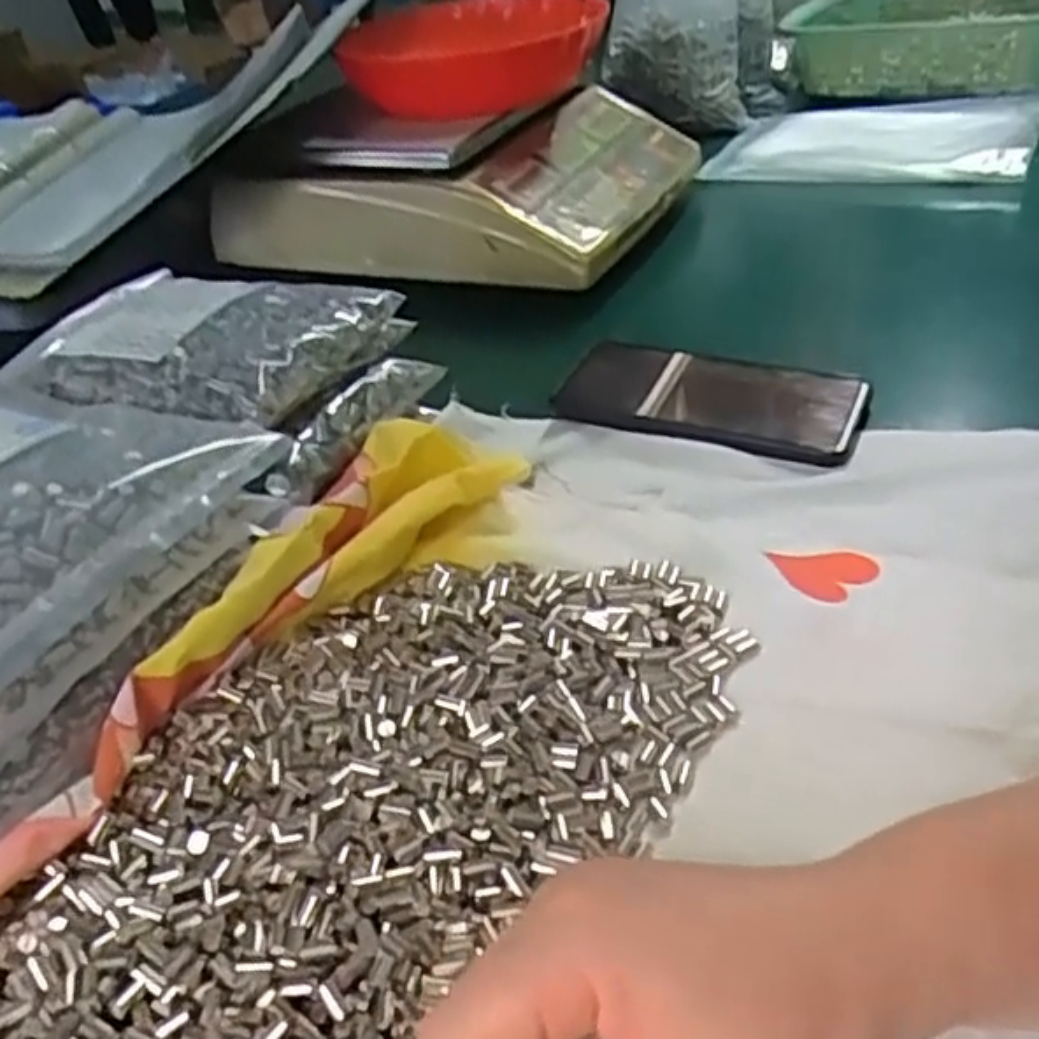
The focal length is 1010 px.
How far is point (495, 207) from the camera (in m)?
0.77
